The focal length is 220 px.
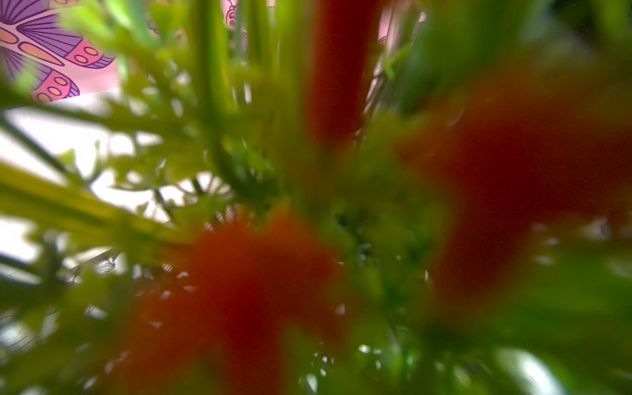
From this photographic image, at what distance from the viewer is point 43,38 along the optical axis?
325mm

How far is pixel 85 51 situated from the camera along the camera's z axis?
1.173ft

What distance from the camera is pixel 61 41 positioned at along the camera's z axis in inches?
13.24

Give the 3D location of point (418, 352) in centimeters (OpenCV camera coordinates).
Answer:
(3.0, 4.0, 6.0)

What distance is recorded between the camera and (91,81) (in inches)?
14.97

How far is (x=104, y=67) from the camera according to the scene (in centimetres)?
38.2

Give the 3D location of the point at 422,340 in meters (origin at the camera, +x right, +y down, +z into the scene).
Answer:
(0.029, 0.034, 0.055)

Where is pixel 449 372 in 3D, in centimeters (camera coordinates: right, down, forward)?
(3.6, 4.1, 5.5)

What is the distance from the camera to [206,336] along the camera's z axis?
0.144ft

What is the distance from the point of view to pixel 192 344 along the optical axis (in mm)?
44

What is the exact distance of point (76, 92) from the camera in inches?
14.81

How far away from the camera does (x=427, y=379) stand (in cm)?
6.2
